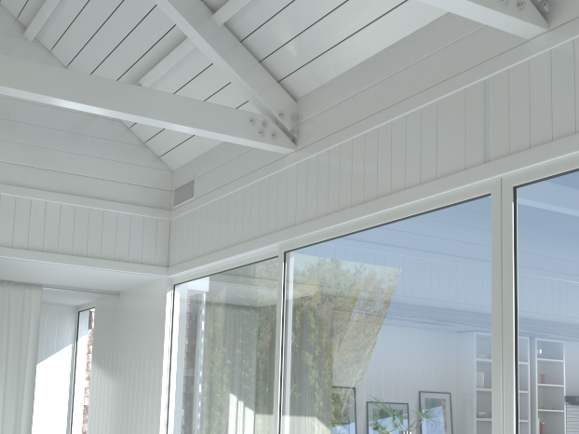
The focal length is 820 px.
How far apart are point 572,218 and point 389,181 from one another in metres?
1.40

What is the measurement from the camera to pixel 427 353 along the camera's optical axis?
182 inches

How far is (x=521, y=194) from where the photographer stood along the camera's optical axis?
13.8ft

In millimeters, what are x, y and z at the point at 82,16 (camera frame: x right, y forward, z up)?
(-1730, 6952, 1666)

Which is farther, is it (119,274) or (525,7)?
(119,274)

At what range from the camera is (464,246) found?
4.51 metres

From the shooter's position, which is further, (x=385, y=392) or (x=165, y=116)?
(x=165, y=116)

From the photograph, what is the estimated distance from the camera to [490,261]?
432cm

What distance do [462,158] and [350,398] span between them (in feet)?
5.46

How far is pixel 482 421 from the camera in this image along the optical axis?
4180mm

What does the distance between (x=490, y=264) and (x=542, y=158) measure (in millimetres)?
602

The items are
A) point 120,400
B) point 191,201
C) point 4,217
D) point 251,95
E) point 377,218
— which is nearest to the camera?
point 377,218

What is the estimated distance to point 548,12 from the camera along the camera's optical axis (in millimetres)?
4223

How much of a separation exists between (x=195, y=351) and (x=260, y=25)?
2990mm

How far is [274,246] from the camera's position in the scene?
624cm

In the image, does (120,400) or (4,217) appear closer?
(4,217)

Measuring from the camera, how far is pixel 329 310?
5.50 metres

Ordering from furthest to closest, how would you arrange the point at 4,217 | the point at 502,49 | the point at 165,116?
the point at 4,217, the point at 165,116, the point at 502,49

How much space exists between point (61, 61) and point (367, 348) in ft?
14.2

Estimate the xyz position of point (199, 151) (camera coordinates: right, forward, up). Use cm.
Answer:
(-82, 756, 60)

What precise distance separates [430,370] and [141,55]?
3791 millimetres

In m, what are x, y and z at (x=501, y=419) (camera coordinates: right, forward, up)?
(1.05, 4.06, -1.01)

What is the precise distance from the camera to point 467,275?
445cm
